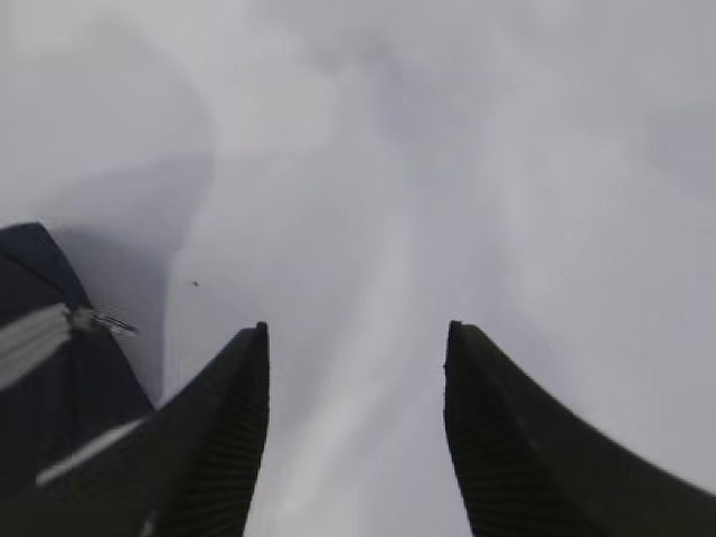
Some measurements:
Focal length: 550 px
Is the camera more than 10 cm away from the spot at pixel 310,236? Yes
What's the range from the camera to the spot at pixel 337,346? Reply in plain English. About 32.5 cm.
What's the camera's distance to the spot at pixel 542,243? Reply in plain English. Close to 34.1 cm.
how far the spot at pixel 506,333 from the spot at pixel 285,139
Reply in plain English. I get 17.9 cm.
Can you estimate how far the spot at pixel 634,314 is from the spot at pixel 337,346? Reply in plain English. Roughly 18.4 cm.
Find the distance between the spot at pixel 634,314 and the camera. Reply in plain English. It's 34.0 cm away.
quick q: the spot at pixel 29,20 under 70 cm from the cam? Yes
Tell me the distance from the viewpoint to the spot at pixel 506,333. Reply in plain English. Depth: 33.3 cm.
